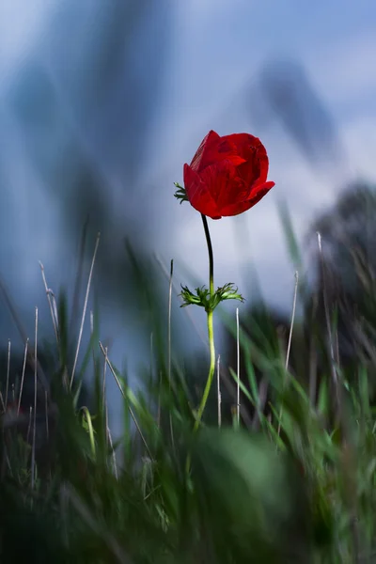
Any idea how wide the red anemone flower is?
The red anemone flower is approximately 49 mm in width.

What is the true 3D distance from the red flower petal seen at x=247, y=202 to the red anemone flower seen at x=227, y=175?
The actual distance between the red flower petal seen at x=247, y=202 and the red anemone flower seen at x=227, y=175 is close to 22 mm.

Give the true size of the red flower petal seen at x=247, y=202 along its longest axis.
The longest measurement of the red flower petal seen at x=247, y=202 is around 37 mm.

